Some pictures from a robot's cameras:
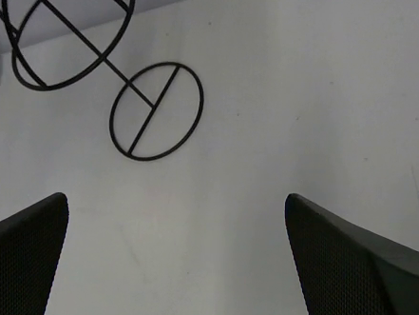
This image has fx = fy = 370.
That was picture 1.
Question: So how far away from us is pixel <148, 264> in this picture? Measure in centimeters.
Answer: 42.0 centimeters

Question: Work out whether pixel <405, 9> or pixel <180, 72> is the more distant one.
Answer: Pixel <180, 72>

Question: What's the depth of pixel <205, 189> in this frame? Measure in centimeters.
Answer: 42.3 centimeters

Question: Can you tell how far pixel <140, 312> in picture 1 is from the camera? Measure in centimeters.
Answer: 40.4 centimeters

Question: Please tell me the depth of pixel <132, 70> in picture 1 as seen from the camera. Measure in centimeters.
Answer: 53.6 centimeters

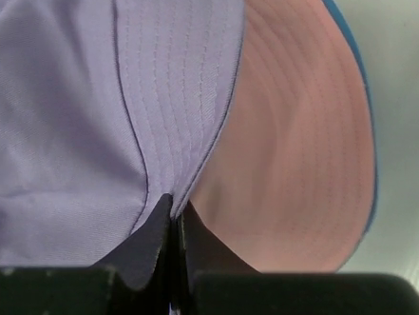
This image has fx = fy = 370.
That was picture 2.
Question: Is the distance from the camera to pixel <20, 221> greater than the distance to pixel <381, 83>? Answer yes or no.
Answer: No

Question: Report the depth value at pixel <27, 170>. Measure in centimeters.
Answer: 17.8 centimeters

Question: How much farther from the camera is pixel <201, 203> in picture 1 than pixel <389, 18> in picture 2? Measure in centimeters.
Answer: 9.8 centimeters

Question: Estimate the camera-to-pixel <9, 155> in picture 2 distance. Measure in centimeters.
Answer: 17.6 centimeters

